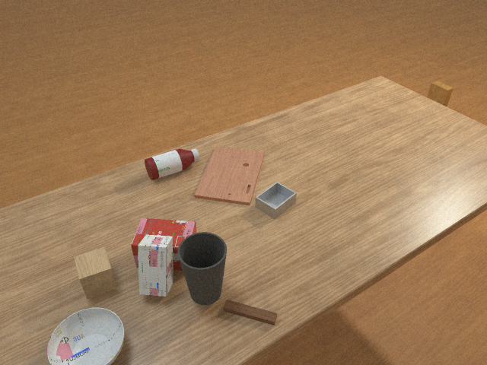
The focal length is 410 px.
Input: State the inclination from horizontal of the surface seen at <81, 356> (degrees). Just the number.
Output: 0
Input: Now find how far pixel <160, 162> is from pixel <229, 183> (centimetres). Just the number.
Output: 16.1
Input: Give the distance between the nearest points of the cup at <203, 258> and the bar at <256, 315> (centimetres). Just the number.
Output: 1.5
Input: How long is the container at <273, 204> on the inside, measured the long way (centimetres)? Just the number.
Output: 6.5
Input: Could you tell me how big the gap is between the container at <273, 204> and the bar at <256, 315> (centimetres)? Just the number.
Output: 21.9
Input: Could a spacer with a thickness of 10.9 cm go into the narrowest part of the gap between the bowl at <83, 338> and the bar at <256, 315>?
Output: Yes.
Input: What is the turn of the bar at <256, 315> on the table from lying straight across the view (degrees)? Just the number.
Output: 17
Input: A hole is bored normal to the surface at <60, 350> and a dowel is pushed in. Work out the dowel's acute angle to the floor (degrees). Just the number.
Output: 47
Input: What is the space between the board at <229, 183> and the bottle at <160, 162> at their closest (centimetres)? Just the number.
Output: 2.2
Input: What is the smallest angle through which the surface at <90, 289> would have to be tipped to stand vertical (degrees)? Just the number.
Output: 0
